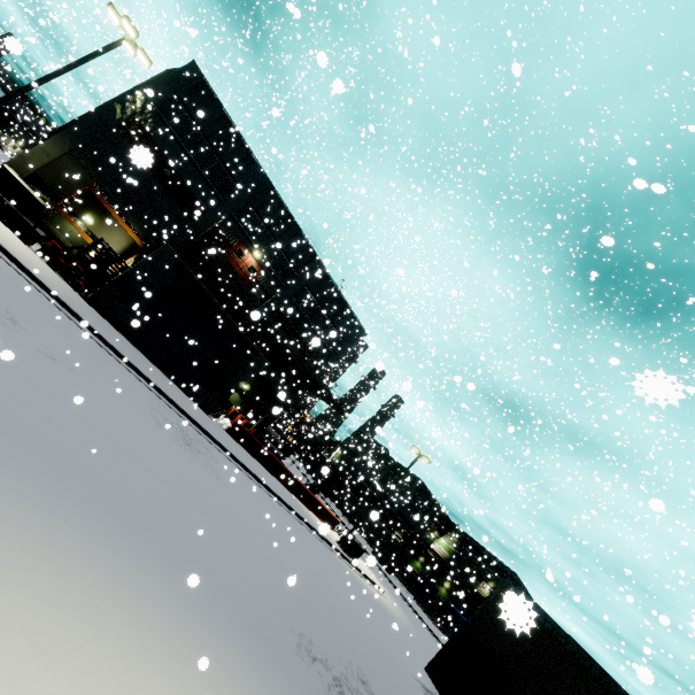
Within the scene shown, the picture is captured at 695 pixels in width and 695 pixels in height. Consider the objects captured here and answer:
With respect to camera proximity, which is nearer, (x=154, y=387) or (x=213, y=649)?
(x=213, y=649)

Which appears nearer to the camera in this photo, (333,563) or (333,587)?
(333,587)

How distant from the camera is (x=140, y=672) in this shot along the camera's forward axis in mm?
4383

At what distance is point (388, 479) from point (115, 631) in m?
75.9

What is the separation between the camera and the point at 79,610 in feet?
14.3

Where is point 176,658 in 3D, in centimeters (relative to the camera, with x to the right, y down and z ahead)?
(-235, 428, 503)

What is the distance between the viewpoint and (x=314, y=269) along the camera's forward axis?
32.9 metres

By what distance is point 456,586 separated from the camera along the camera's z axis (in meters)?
68.7

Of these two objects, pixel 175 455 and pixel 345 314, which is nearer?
pixel 175 455

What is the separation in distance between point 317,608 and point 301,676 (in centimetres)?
474

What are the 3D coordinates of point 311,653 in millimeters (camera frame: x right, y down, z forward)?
(-867, 7418, 8822)

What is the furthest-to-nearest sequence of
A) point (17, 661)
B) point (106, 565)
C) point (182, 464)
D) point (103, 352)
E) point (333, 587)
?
point (333, 587)
point (103, 352)
point (182, 464)
point (106, 565)
point (17, 661)

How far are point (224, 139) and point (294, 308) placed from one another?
13.7 meters

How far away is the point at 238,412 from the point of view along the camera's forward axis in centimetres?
3144

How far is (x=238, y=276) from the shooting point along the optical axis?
26.9 metres

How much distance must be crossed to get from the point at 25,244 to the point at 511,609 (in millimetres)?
22897

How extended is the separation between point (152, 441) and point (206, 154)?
23.7 m

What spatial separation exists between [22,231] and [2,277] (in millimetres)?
7451

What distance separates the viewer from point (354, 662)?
10811 mm

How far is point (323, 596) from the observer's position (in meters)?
13.6

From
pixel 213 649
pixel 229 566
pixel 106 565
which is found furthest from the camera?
pixel 229 566

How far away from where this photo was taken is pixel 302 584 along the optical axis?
1266 cm

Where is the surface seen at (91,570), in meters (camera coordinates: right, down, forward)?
(-3.48, 3.03, 5.02)
